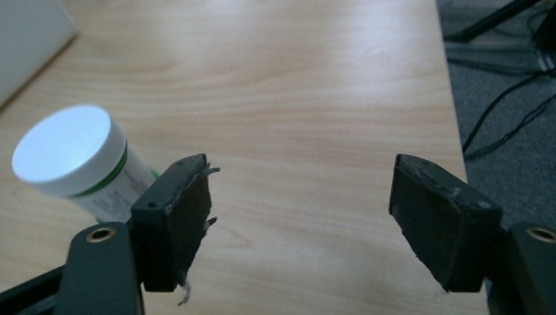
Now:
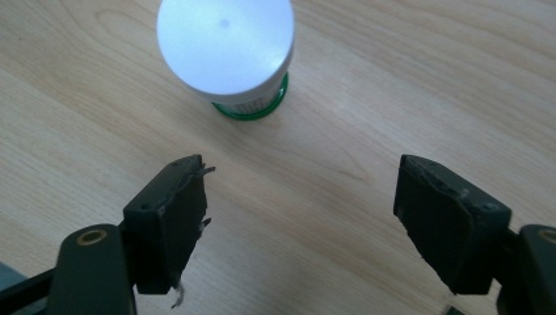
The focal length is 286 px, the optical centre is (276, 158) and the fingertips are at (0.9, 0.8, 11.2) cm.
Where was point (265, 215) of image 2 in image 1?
out of view
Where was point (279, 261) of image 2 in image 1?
out of view
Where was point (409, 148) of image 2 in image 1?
[279, 205]
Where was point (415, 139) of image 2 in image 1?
[281, 197]
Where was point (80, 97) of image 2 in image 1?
out of view
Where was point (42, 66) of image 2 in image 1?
out of view
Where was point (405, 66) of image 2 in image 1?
[256, 149]
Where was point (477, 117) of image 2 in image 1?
[326, 163]
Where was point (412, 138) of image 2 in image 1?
[278, 196]
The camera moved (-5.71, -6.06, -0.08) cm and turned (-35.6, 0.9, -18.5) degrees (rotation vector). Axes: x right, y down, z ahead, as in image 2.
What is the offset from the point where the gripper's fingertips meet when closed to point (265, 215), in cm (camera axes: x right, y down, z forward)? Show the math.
In image 1: out of view, so can't triangulate
Depth ≈ 13.5 cm
Right of the camera = (x - centre x) * depth / focal length = (265 - 276) * 13.5 / 286 = -0.5 cm
Down from the camera = (y - centre y) * depth / focal length = (215 - 158) * 13.5 / 286 = 2.7 cm
Offset = (right, down, depth) - fingertips = (-0.5, 2.7, 13.5) - (0.9, 0.8, 11.2) = (-1.4, 1.9, 2.3) cm
If I closed now, would that point be between the fingertips? no
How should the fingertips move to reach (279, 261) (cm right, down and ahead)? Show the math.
In image 1: out of view, so can't triangulate
Depth ≈ 13.5 cm
Right of the camera = (x - centre x) * depth / focal length = (279 - 276) * 13.5 / 286 = 0.1 cm
Down from the camera = (y - centre y) * depth / focal length = (261 - 158) * 13.5 / 286 = 4.9 cm
Offset = (right, down, depth) - fingertips = (0.1, 4.9, 13.5) - (0.9, 0.8, 11.2) = (-0.8, 4.1, 2.3) cm
If I closed now, would that point be between the fingertips? no
